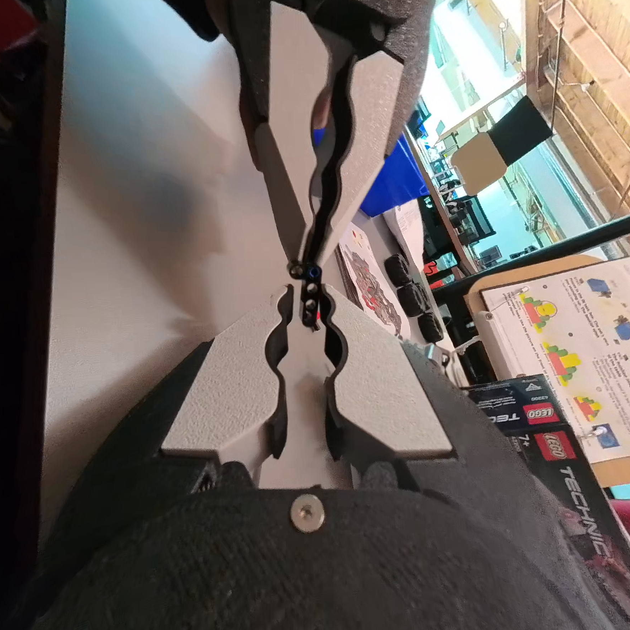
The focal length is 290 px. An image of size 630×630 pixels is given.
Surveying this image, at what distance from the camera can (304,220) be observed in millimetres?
129

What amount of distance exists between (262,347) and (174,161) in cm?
16.2

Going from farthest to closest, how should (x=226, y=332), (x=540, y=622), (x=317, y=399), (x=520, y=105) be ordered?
1. (x=520, y=105)
2. (x=317, y=399)
3. (x=226, y=332)
4. (x=540, y=622)

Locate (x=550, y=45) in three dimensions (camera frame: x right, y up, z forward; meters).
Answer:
(4.067, 4.659, 5.041)

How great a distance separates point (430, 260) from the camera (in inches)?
94.28

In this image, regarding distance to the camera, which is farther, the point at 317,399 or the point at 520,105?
the point at 520,105

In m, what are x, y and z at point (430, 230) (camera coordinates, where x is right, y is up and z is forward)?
(0.755, 0.556, 1.900)

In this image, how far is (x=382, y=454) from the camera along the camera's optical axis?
6.5 cm

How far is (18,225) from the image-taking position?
0.108 metres

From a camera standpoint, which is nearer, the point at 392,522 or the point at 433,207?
the point at 392,522

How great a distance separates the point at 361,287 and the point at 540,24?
7.543 metres

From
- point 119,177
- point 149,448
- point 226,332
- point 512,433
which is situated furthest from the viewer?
point 512,433

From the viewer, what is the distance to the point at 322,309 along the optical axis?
0.409 feet

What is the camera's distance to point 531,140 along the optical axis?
1593mm

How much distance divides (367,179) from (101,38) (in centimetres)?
19.1

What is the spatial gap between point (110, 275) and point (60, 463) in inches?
2.96

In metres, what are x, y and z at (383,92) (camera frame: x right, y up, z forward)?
(0.031, 0.102, 0.131)

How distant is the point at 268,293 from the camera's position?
8.36 inches

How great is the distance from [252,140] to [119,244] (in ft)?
0.262

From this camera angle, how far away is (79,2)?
0.548 feet

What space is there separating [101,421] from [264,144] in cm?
12.6

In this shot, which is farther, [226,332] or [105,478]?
[226,332]

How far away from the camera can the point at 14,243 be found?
10.5cm
